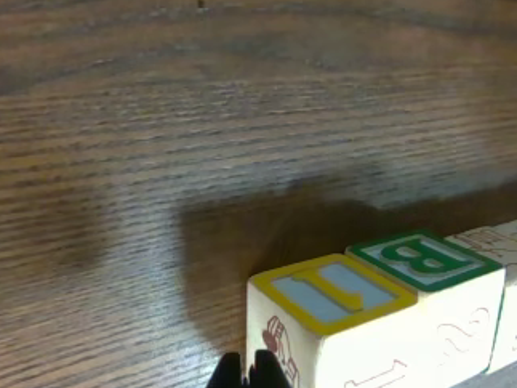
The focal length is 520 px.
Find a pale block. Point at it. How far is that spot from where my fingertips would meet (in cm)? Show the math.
Where the fingertips would meet: pixel (247, 379), depth ≈ 9.5 cm
Pale block: pixel (455, 279), depth ≈ 12.5 cm
Forward = object depth - fingertip depth = 12.5 - 9.5 = 3.0 cm
Right of the fingertips ≈ 5.0 cm
Down from the fingertips ≈ -1.3 cm
Total distance = sqrt(forward^2 + right^2 + down^2) = sqrt(3.0^2 + 5.0^2 + (-1.3)^2) = 6.0 cm
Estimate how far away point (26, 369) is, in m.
0.105
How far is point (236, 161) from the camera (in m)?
0.117
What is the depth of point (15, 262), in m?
0.099
